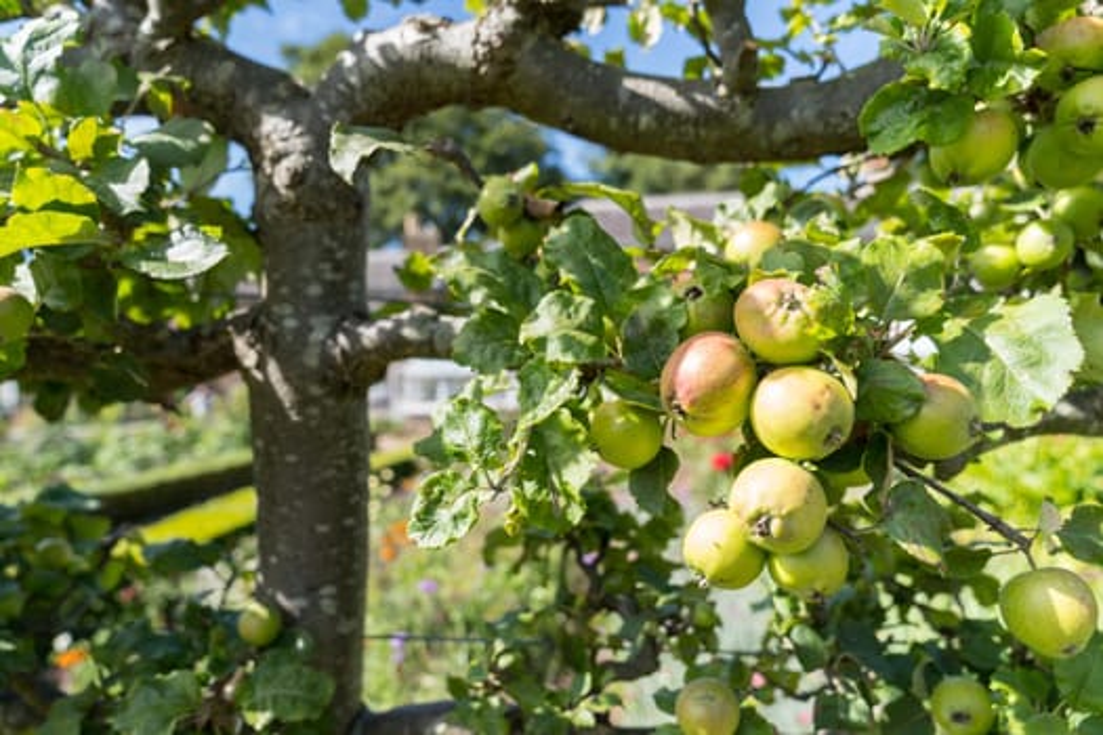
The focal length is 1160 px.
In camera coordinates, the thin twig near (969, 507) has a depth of 67.1 cm.
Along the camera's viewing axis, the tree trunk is 112.8 cm out.
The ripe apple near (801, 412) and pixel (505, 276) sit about 25.3 cm from each other.
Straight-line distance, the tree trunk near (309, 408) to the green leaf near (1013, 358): 66.9 cm.
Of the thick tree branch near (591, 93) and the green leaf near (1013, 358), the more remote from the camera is the thick tree branch.
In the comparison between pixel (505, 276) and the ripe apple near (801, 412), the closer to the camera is the ripe apple near (801, 412).
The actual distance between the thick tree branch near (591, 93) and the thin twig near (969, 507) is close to 56.6 cm.
